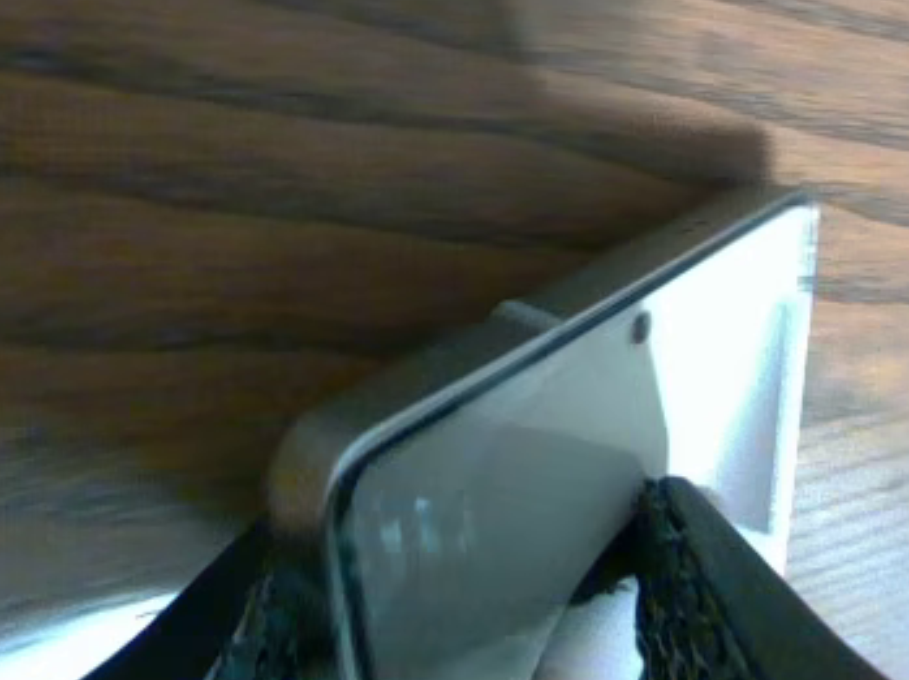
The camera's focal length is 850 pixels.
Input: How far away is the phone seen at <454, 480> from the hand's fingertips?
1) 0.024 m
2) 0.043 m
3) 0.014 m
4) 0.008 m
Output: 1
